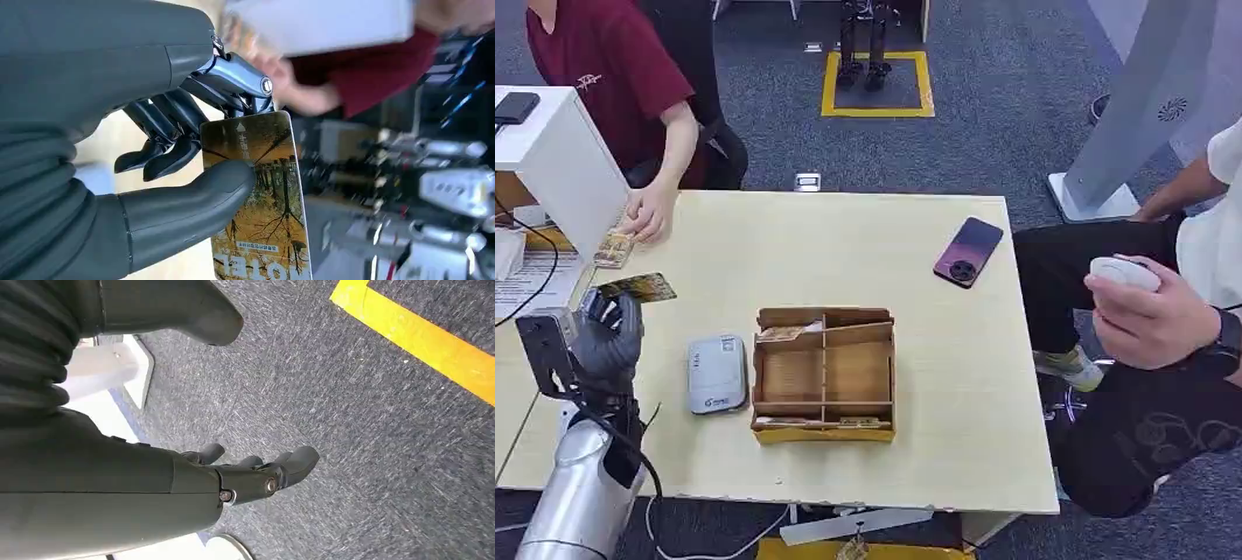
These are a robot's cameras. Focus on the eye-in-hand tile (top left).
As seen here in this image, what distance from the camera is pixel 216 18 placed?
385mm
